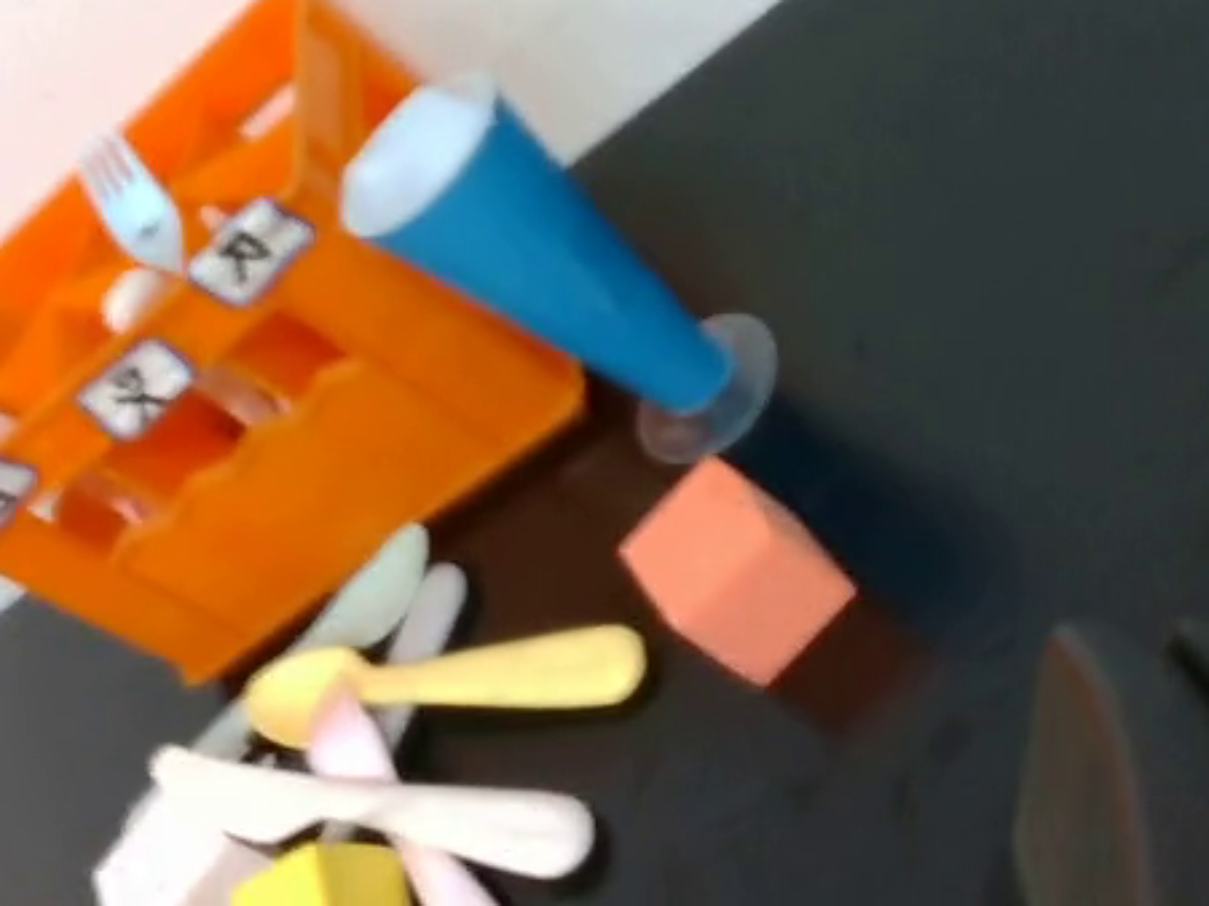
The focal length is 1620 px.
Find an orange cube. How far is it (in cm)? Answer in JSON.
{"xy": [735, 569], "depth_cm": 40.6}
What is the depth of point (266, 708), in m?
0.56
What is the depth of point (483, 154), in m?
0.43
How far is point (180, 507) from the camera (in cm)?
56.3
